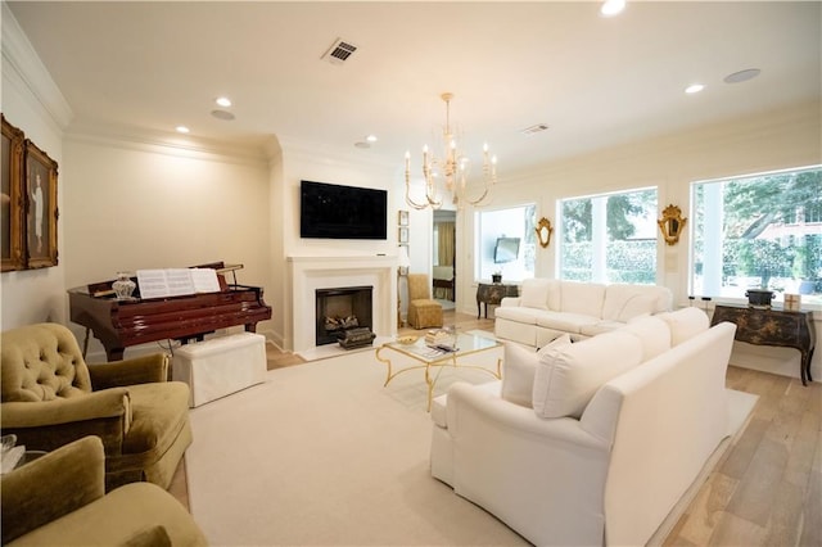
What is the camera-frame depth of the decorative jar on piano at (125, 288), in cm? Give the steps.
Edge pixels: (124, 271), (124, 300)
Actual span parallel to the image plane: about 24.7 cm
Apparent span = 300 - 271 = 29 px
Focal length: about 350 px
Depth = focal length * actual span / apparent span = 350 * 24.7 / 29 = 298.1 cm
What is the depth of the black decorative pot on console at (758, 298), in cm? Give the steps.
Edge pixels: (745, 295), (774, 295)
Actual span parallel to the image plane: about 30.9 cm
Apparent span = 774 - 745 = 29 px
Depth = focal length * actual span / apparent span = 350 * 30.9 / 29 = 372.9 cm
